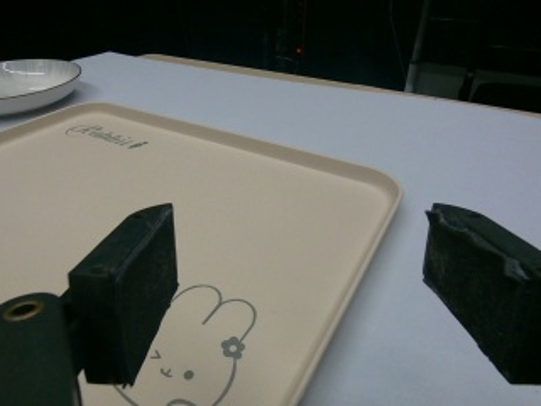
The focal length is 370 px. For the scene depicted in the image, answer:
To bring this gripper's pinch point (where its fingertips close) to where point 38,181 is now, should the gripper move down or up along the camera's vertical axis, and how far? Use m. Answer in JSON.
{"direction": "up", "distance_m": 0.024}

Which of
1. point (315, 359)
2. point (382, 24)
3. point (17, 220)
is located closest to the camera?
point (315, 359)

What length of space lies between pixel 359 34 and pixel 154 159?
1.302 meters

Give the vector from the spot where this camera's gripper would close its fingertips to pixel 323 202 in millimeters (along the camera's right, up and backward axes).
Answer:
(32, 7, -172)

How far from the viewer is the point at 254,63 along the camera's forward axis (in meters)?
1.555

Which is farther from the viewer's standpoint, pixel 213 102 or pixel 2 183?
pixel 213 102

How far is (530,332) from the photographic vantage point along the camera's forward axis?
0.226 ft

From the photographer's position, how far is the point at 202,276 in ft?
0.721

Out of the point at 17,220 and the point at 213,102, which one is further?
the point at 213,102

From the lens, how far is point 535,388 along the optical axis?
164 mm

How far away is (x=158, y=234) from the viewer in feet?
0.272

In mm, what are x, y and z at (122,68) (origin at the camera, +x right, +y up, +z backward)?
(-250, 227, -618)

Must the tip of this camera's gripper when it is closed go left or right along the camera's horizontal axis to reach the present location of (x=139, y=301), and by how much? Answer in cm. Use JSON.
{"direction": "left", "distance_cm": 3.5}

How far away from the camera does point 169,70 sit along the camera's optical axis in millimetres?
612

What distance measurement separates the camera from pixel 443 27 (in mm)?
1294

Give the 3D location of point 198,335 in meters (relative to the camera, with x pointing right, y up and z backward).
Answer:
(-0.036, -0.067, -0.186)

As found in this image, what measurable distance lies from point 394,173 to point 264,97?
236 millimetres

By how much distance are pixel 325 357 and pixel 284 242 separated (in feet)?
0.278

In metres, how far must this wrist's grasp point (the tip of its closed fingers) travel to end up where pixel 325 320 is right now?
0.100

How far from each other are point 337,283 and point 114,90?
0.452 m

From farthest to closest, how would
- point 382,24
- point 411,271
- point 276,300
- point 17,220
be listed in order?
1. point 382,24
2. point 17,220
3. point 411,271
4. point 276,300

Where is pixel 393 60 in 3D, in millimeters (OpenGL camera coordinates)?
(472, 551, -1413)

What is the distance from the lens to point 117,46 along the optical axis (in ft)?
4.470

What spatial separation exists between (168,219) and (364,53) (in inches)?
59.76

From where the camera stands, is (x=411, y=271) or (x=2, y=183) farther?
(x=2, y=183)

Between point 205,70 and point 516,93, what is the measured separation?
1112 millimetres

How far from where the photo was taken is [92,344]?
0.068m
